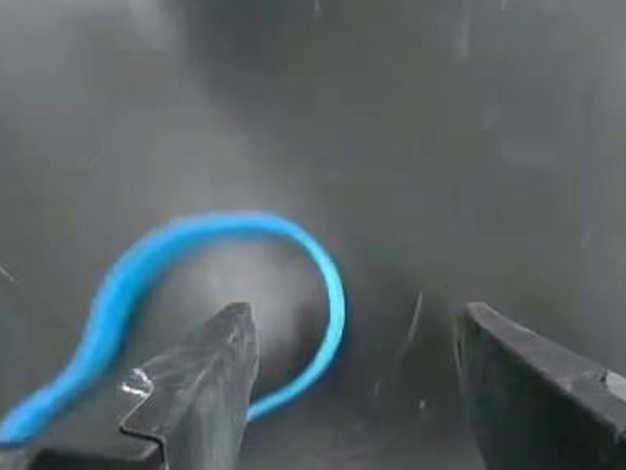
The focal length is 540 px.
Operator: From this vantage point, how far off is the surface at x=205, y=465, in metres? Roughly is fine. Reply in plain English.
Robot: The surface at x=205, y=465 has a depth from the camera of 0.07 m.
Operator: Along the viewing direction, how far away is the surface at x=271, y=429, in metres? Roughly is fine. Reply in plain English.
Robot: The estimated depth of the surface at x=271, y=429 from the camera is 0.14 m.
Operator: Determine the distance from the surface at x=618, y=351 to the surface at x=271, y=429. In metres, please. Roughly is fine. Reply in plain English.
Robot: A straight line from the surface at x=618, y=351 to the surface at x=271, y=429 would be 0.09 m long.
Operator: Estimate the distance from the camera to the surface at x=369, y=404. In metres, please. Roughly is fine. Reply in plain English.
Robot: In camera coordinates, the surface at x=369, y=404 has a depth of 0.14 m.
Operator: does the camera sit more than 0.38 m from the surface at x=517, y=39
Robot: no
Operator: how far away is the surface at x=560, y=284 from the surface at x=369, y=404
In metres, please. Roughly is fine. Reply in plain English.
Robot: Between the surface at x=369, y=404 and the surface at x=560, y=284, the distance is 0.06 m.
